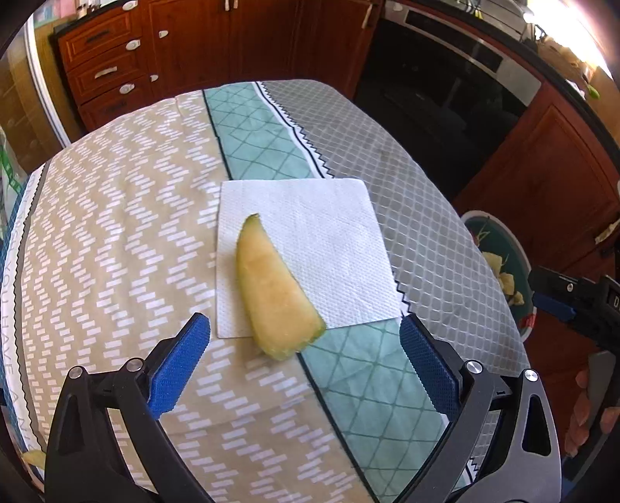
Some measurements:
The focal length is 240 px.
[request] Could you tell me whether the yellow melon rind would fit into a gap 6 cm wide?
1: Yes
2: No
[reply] 1
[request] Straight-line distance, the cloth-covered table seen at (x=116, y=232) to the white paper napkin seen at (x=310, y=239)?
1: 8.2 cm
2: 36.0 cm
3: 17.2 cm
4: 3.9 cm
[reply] 3
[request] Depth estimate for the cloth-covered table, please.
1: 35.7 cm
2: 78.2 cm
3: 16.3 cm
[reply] 3
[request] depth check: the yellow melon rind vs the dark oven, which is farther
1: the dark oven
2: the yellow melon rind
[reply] 1
